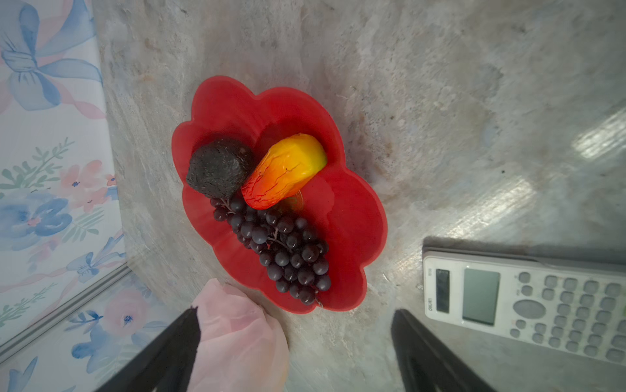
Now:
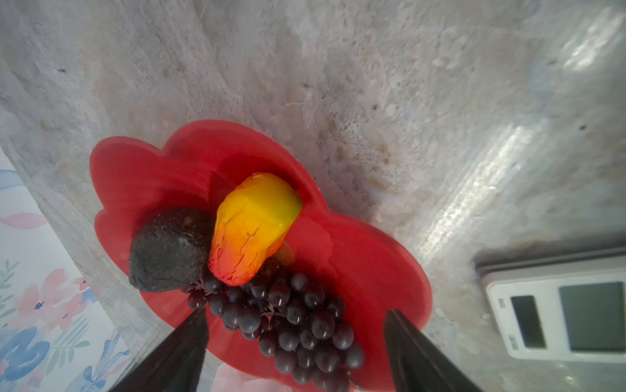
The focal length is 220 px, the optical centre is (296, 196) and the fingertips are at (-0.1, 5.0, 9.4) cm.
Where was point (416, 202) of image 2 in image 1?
[398, 189]
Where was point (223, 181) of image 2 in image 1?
[274, 132]
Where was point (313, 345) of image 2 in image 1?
[299, 265]
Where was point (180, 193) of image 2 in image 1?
[239, 130]
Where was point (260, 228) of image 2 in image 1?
[297, 168]
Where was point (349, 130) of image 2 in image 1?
[371, 126]
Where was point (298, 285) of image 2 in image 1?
[300, 224]
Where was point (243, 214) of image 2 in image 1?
[289, 154]
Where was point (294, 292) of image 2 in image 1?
[296, 228]
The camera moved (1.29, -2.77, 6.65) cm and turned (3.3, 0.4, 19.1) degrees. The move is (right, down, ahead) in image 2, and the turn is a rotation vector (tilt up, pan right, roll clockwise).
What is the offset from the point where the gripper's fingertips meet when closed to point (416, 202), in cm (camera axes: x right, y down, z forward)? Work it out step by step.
Same point in image 1: (398, 189)
Lens distortion: small
Corrected for the turn = (398, 189) rotated by (-3.3, -0.4, -19.1) degrees = (390, 169)
Parallax in y = 169 - 202 = -33 px
Pixels from centre = 169 - 196 = -27 px
Depth = (focal length * move down - pixels from centre * move ahead) / parallax = (220 * (-2.77) - (-27) * 6.65) / (-33) = (-609.4 - (-179.55)) / (-33) = -429.85 / (-33) = 13.0 cm
Right of the camera = (x - centre x) * depth / focal length = (416 - 296) * 13.0 / 220 = 7.1 cm
Down from the camera = (y - centre y) * depth / focal length = (202 - 196) * 13.0 / 220 = 0.4 cm
Offset = (right, down, depth) - fingertips = (7.1, 0.4, 13.0) - (-0.1, 5.0, 9.4) = (7.2, -4.6, 3.6) cm
Between the fingers? no
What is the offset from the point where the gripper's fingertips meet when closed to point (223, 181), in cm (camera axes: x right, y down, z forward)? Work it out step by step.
Same point in image 1: (274, 132)
Lens distortion: small
Corrected for the turn = (274, 132) rotated by (-3.3, -0.4, -19.1) degrees = (255, 156)
Parallax in x = 255 - 223 = 32 px
Pixels from centre = 255 - 296 = -41 px
Depth = (focal length * move right - pixels from centre * move ahead) / parallax = (220 * 1.29 - (-41) * 6.65) / 32 = (283.8 - (-272.65)) / 32 = 556.45 / 32 = 17.4 cm
Right of the camera = (x - centre x) * depth / focal length = (223 - 296) * 17.4 / 220 = -5.8 cm
Down from the camera = (y - centre y) * depth / focal length = (181 - 196) * 17.4 / 220 = -1.2 cm
Offset = (right, down, depth) - fingertips = (-5.8, -1.2, 17.4) - (-0.1, 5.0, 9.4) = (-5.7, -6.2, 8.0) cm
Between the fingers? no
